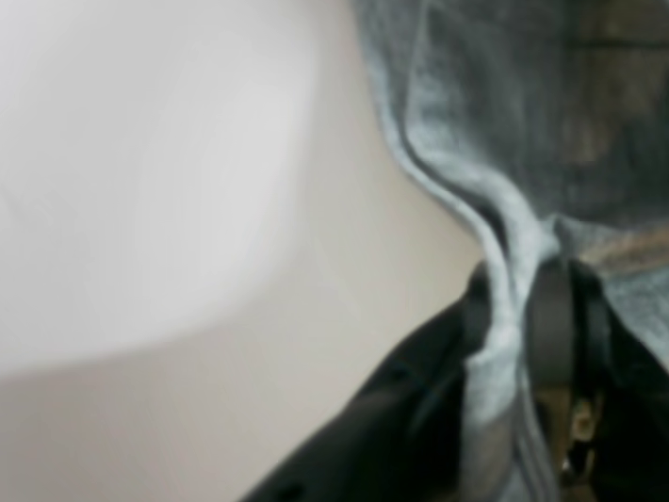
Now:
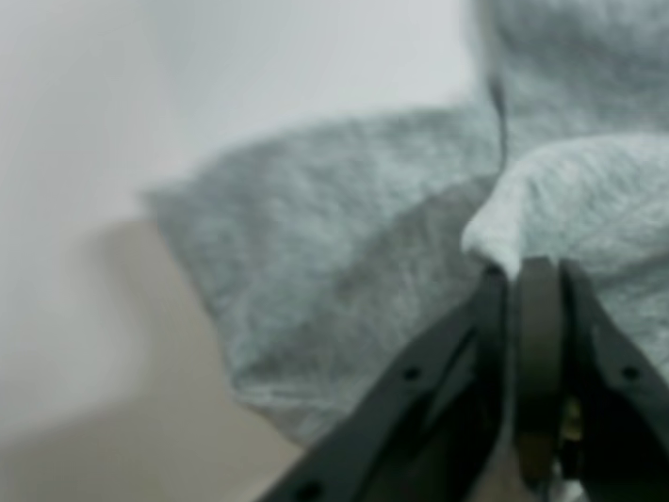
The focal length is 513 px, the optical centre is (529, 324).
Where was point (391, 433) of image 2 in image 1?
on the gripper
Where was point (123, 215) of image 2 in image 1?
out of view
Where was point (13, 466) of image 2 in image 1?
out of view
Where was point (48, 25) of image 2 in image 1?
out of view
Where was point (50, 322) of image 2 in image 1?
out of view
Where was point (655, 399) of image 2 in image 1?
on the gripper
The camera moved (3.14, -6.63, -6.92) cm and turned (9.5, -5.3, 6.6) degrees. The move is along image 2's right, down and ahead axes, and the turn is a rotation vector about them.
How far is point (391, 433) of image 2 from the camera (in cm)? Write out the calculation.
Match in image 1: it moves with the camera, so can't triangulate
Depth by eye: about 7.2 cm
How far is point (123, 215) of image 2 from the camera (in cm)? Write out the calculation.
Match in image 1: out of view, so can't triangulate
Depth by eye: about 17.0 cm
